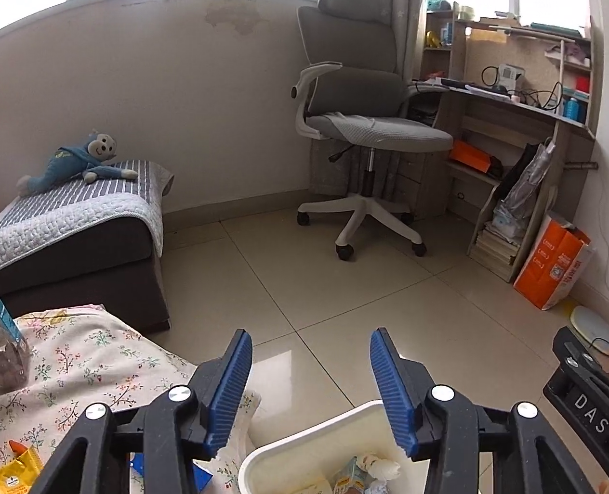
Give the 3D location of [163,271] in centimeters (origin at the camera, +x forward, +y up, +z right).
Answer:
(98.4, -8.1, -50.7)

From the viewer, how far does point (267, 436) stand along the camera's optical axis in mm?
513

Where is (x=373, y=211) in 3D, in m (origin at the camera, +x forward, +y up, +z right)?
(1.211, 0.150, 0.286)

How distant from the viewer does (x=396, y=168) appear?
142.5cm

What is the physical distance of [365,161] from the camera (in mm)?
1284

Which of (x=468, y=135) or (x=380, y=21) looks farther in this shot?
(x=468, y=135)

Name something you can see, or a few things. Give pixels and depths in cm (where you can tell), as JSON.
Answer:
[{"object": "yellow snack packet", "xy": [12, 480]}, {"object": "floral tablecloth", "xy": [91, 369], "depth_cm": 31.3}, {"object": "blue packet", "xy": [202, 477], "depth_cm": 21.5}, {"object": "dark ottoman", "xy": [72, 254], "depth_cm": 49.4}, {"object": "grey office chair", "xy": [361, 138], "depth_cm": 84.7}, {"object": "crumpled white wad", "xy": [378, 465], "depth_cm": 33.8}]

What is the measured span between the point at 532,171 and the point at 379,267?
67.9cm

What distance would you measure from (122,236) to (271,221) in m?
0.83

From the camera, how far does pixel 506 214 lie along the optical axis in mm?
975

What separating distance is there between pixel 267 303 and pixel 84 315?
544mm

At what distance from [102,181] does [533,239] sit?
1471 mm

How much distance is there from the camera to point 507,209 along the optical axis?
37.69 inches

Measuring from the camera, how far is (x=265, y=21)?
0.98 metres

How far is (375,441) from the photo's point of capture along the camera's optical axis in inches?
13.63

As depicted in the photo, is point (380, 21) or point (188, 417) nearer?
point (188, 417)

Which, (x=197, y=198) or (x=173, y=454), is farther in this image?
(x=197, y=198)

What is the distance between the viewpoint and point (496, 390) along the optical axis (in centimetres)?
58.6
